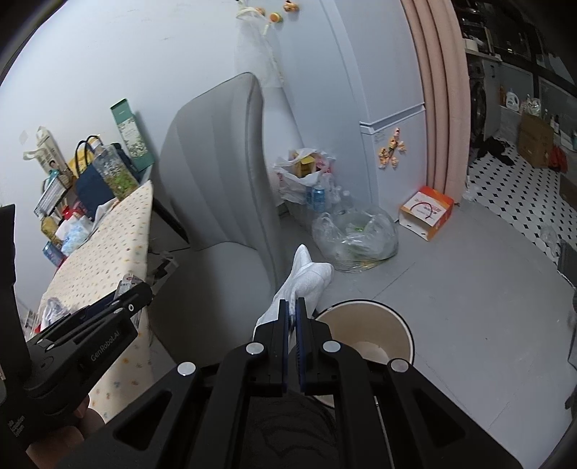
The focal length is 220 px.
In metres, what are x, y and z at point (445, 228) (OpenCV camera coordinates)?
(0.827, -0.101, 0.953)

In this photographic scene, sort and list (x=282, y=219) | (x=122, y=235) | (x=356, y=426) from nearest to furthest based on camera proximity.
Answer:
(x=356, y=426)
(x=122, y=235)
(x=282, y=219)

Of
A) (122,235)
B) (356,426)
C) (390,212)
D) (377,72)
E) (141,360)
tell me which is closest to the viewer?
(356,426)

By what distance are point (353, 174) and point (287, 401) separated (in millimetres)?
931

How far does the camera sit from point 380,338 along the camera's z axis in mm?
541

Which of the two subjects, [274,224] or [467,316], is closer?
[274,224]

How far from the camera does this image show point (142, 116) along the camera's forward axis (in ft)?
2.37

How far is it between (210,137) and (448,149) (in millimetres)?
1061

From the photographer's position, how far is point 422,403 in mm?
48

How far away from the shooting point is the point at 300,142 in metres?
1.18

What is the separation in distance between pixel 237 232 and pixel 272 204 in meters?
0.29

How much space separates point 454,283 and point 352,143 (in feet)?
2.47

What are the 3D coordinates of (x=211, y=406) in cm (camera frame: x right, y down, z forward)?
(-2.2, 4.5, 4.8)

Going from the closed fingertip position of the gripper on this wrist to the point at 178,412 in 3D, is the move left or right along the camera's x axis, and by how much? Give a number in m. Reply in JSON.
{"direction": "left", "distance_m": 0.032}

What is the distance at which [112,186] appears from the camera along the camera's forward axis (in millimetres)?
511

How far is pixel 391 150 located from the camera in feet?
2.56

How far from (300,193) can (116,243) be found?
82.2 cm

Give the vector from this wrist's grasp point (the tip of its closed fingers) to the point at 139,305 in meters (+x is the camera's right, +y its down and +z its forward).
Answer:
(-0.118, 0.009, 0.011)

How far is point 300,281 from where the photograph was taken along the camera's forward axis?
0.15 meters

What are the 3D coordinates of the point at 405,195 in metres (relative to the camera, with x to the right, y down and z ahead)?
(0.598, -0.267, 0.999)

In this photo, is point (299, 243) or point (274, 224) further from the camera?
point (299, 243)

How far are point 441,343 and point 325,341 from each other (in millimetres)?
856

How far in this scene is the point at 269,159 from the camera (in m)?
1.17

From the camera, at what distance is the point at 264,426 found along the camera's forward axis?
0.815 feet

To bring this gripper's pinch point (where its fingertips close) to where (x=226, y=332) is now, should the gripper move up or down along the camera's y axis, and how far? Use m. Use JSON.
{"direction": "down", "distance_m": 0.167}

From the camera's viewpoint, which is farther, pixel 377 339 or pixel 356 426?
pixel 377 339

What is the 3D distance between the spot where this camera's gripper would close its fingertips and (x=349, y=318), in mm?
434
